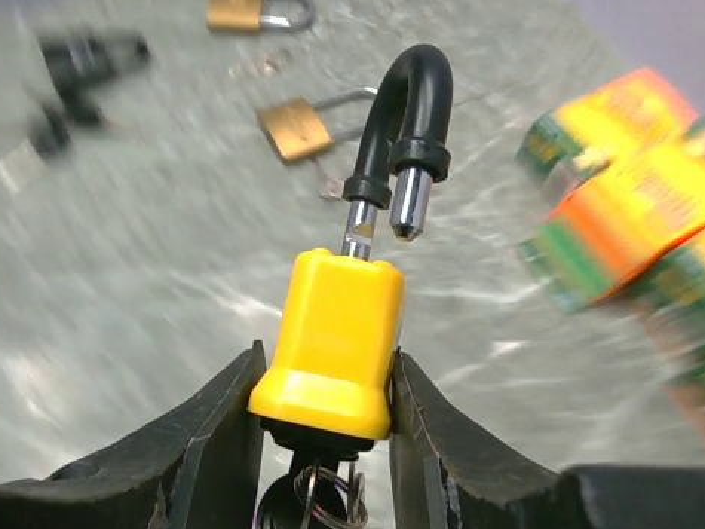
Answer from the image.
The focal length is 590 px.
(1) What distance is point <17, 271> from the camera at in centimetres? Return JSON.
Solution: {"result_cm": 43.0}
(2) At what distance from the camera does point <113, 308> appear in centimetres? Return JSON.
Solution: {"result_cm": 42.1}
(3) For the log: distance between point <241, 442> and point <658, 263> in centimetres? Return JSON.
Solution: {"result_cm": 38.9}
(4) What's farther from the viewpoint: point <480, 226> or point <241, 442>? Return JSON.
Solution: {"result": "point <480, 226>"}
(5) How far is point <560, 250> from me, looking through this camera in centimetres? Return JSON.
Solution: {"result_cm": 45.6}
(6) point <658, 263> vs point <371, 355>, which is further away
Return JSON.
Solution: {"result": "point <658, 263>"}
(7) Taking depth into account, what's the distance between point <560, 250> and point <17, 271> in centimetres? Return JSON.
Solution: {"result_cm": 41.3}
